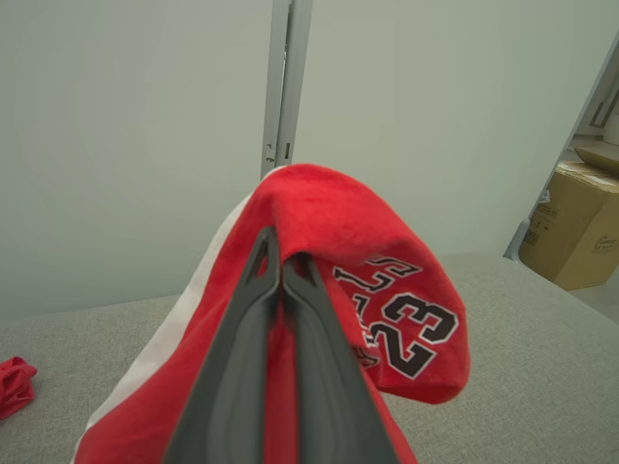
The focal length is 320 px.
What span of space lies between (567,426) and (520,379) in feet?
0.167

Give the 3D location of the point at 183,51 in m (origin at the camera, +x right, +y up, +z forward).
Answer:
(-0.136, 0.196, 0.320)

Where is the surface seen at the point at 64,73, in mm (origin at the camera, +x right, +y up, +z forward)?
(-252, 164, 285)

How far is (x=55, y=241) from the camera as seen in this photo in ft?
1.178

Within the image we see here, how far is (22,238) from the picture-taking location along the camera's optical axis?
34.3 cm

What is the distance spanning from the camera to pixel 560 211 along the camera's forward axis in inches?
40.43

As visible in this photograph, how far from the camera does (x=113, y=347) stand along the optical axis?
11.69 inches

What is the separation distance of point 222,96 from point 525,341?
46.2 cm

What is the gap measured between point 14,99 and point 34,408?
0.302m

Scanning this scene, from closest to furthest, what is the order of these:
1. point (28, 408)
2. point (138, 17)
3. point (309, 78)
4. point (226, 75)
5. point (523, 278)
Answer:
point (28, 408) → point (138, 17) → point (226, 75) → point (309, 78) → point (523, 278)

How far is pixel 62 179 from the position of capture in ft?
1.083

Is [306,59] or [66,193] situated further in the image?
[306,59]

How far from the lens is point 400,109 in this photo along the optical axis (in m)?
0.488

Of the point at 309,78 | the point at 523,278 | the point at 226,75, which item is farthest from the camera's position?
the point at 523,278

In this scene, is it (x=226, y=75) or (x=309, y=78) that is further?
(x=309, y=78)

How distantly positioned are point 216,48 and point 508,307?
19.17 inches

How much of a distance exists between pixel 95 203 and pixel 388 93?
0.426 metres

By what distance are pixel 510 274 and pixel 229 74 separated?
1.638ft

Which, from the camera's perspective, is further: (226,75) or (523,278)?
(523,278)

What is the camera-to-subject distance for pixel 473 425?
297mm

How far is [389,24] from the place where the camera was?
417 mm

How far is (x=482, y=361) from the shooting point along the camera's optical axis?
1.183 ft

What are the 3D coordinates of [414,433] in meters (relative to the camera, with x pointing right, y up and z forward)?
(0.090, -0.173, 0.282)
